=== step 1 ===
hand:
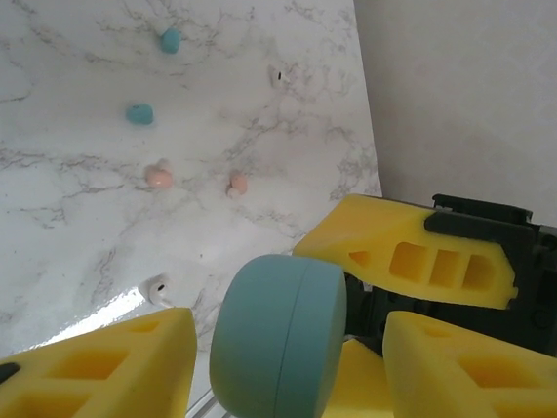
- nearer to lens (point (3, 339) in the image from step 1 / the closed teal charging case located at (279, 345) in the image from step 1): closed teal charging case located at (279, 345) in the image from step 1
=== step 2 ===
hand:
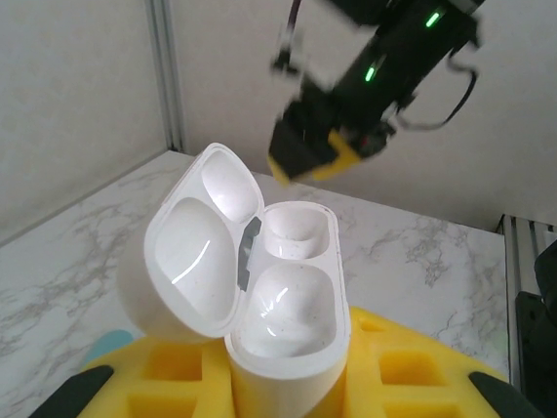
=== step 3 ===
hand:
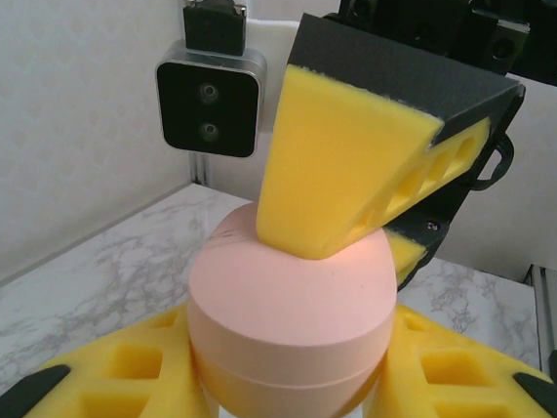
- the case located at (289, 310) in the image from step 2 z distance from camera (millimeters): 81
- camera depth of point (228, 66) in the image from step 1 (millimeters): 405
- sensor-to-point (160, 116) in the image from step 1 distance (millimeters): 340
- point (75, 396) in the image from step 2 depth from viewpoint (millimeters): 63
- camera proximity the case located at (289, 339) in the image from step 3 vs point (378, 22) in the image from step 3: case located at (289, 339) in the image from step 3
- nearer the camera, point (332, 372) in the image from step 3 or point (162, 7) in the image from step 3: point (332, 372) in the image from step 3
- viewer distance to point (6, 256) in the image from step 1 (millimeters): 248
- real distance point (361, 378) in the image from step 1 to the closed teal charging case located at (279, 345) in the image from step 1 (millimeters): 52
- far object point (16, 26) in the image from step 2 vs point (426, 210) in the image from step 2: point (426, 210) in the image from step 2
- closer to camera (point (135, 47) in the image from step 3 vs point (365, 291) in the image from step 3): point (365, 291) in the image from step 3
